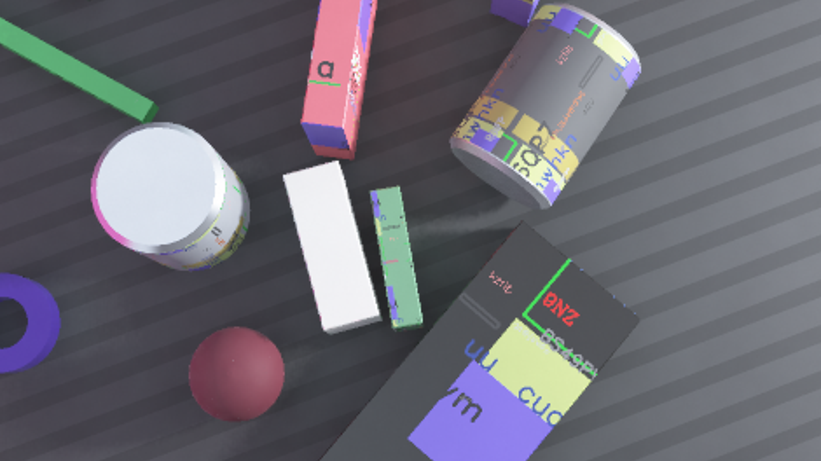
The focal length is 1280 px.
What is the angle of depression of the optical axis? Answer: 83°
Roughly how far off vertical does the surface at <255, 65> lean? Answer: 90°
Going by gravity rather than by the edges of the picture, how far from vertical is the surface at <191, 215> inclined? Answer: 90°
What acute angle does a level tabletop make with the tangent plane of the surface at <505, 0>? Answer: 90°
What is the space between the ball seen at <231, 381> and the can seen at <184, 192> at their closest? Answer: 4 cm
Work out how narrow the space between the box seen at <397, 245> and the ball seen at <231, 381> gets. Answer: 7 cm
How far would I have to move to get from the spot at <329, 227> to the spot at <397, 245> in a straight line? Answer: 4 cm
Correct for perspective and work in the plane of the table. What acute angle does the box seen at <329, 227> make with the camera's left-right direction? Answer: 75°
